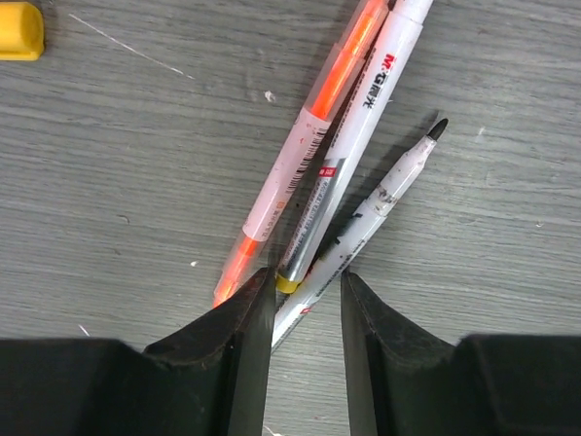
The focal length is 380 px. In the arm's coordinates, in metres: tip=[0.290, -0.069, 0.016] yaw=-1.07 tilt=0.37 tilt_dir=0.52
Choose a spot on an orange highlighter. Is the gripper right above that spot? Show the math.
Orange highlighter: at (344, 61)
Going straight down, the gripper lands at: (306, 276)
Gap right in the image ≈ 0.010 m
Gap up in the image ≈ 0.078 m
Image right, in the arm's axes = (cos(yaw), sin(yaw)) = (cos(-1.07), sin(-1.07)) = (0.480, -0.877)
Image up, in the arm's axes = (-sin(yaw), cos(yaw)) = (0.877, 0.480)
Move = gap right × image right + gap up × image up = 0.010 × (0.480, -0.877) + 0.078 × (0.877, 0.480) = (0.073, 0.029) m
Goal = tip + move = (0.290, -0.069) + (0.073, 0.029) = (0.363, -0.040) m
Length of the move = √(0.073² + 0.029²) = 0.079 m
Lined up (within 0.02 m)? 0.079 ≥ 0.02, so no
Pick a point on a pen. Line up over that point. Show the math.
Pen: at (396, 39)
Going straight down, the gripper lands at: (306, 276)
Gap right in the image ≈ 0.023 m
Gap up in the image ≈ 0.084 m
Image right, in the arm's axes = (cos(yaw), sin(yaw)) = (cos(-1.07), sin(-1.07)) = (0.480, -0.877)
Image up, in the arm's axes = (-sin(yaw), cos(yaw)) = (0.877, 0.480)
Move = gap right × image right + gap up × image up = 0.023 × (0.480, -0.877) + 0.084 × (0.877, 0.480) = (0.085, 0.020) m
Goal = tip + move = (0.290, -0.069) + (0.085, 0.020) = (0.375, -0.049) m
Length of the move = √(0.085² + 0.020²) = 0.087 m
Lined up already (within 0.02 m)? 0.087 ≥ 0.02, so no
